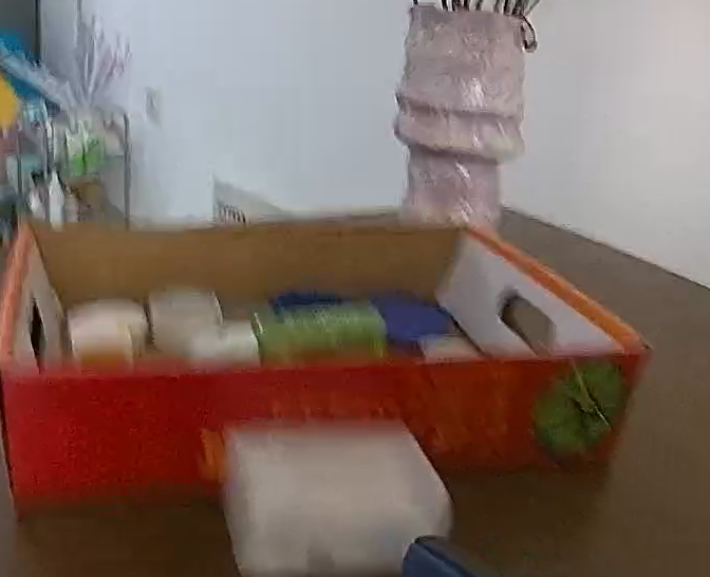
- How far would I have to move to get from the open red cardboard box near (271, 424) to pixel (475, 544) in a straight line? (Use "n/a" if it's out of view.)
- 110 mm
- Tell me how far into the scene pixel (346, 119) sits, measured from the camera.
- 1385 mm
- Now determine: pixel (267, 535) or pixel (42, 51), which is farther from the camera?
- Pixel (42, 51)
